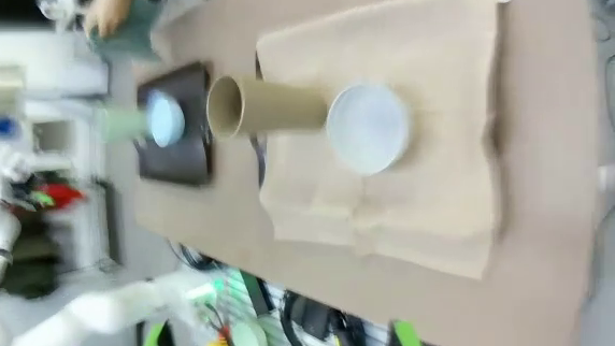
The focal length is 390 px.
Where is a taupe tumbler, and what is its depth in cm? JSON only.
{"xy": [253, 96], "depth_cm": 45.3}
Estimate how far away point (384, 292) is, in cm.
53.7
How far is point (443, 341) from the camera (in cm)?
47.1
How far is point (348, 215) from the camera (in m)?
0.526
